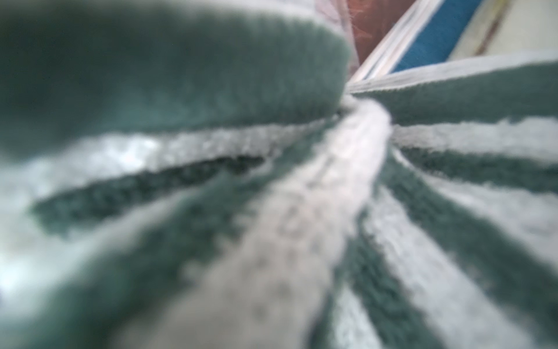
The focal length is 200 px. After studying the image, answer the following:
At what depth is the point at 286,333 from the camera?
41 millimetres

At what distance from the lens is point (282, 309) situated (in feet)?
0.140

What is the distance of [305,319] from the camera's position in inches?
1.74

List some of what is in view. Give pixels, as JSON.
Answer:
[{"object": "cloth", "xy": [271, 212]}]
